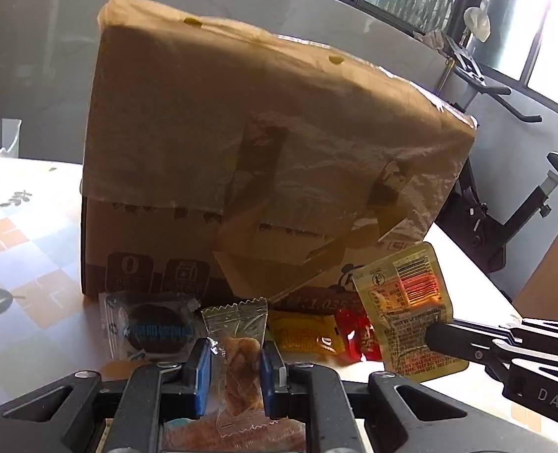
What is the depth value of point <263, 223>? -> Roughly 26.7 cm from the viewpoint.
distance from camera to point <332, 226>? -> Looks like 28.5 cm.
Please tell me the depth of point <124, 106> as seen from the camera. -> Looks like 20.2 cm.
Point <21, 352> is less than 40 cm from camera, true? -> yes
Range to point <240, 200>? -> Estimated at 25.6 cm.
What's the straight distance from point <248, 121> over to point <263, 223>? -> I get 7.5 cm.
